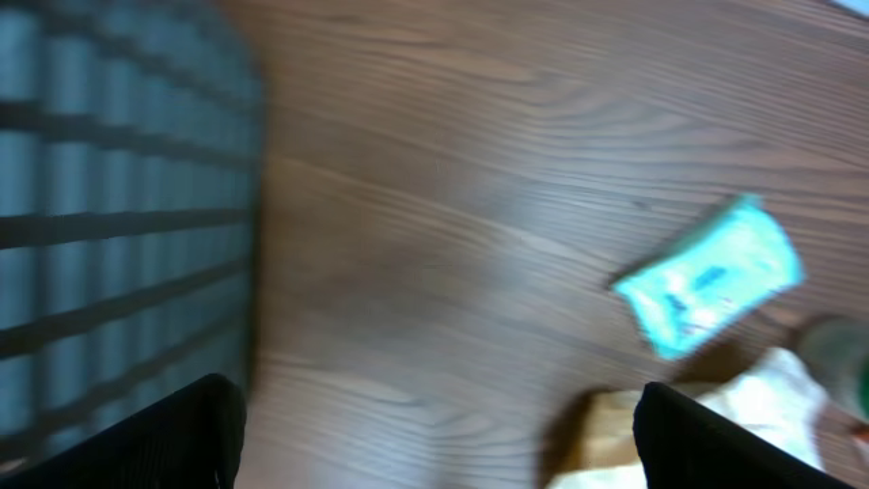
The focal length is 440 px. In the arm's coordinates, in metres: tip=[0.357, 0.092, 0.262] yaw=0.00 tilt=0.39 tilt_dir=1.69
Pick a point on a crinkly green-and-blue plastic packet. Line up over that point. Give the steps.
Crinkly green-and-blue plastic packet: pixel (731, 264)
Spot straight below the gripper: (449, 264)
Gap right in the picture ≈ 0.210 m
Gap up in the picture ≈ 0.008 m
Picture right, in the arm's axes = (cos(yaw), sin(yaw)) = (cos(0.00), sin(0.00)) = (1.000, 0.000)
Picture up, in the arm's axes = (-sin(yaw), cos(yaw)) = (0.000, 1.000)
Move = gap right · picture right + gap up · picture up = 0.210 · (1.000, 0.000) + 0.008 · (0.000, 1.000) = (0.210, 0.008) m
Goal = tip + move = (0.357, 0.092) + (0.210, 0.008) = (0.567, 0.100) m
Distance to move = √(0.210² + 0.008²) = 0.210 m
Lined up to begin with (within 0.02 m)? 0.210 ≥ 0.02, so no
